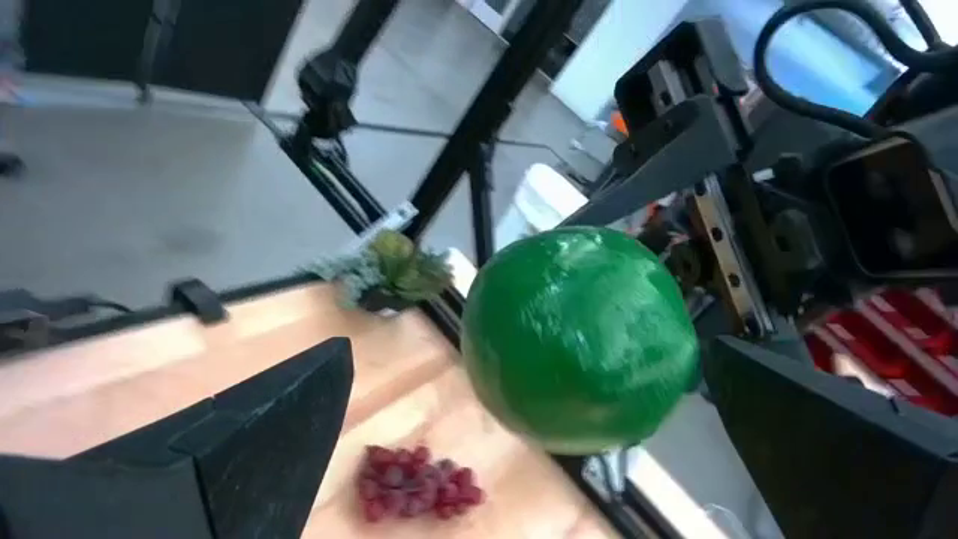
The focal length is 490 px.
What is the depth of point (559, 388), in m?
0.120
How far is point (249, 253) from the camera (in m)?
1.797
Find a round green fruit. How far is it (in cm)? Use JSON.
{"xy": [580, 343], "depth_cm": 11.8}
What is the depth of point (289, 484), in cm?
8.0
